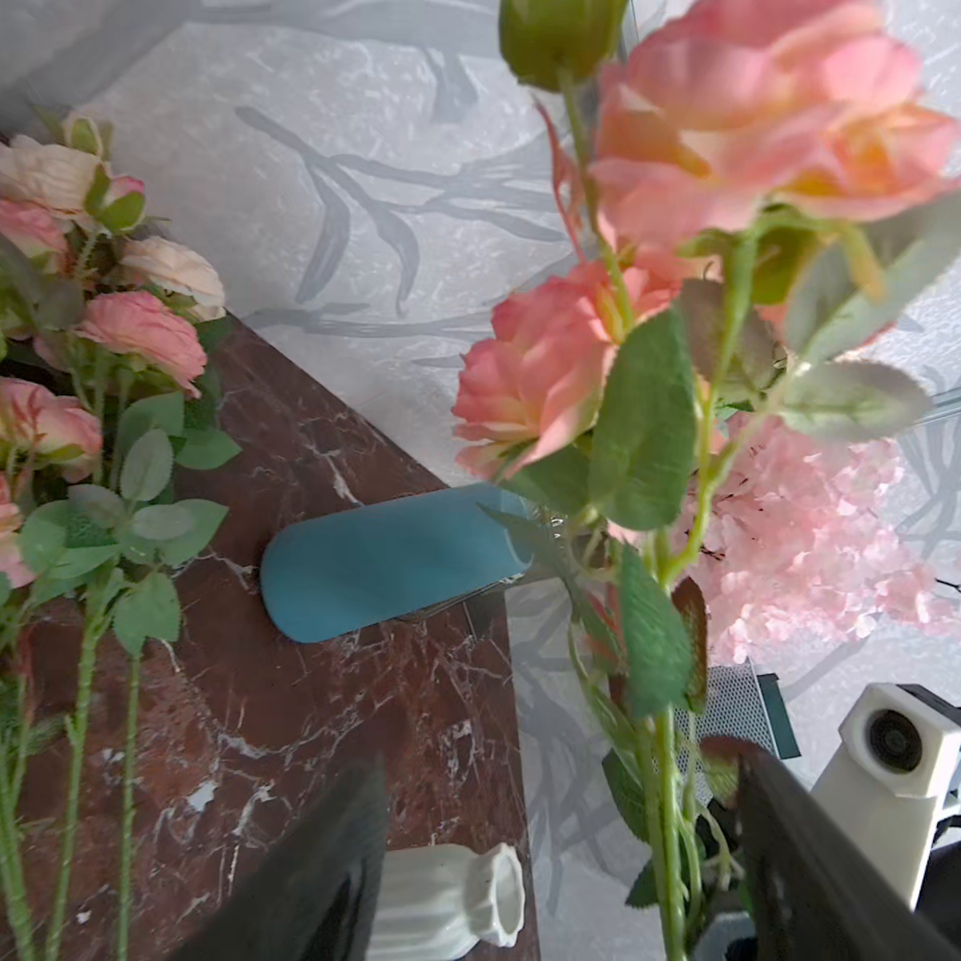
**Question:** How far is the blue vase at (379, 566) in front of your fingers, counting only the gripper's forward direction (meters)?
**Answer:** 0.28

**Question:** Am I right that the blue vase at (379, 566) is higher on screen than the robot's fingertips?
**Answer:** yes

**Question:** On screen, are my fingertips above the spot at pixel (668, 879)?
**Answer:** yes

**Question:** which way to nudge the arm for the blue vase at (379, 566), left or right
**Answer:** left

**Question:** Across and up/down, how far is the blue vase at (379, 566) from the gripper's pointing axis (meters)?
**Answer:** left: 0.14 and down: 0.16

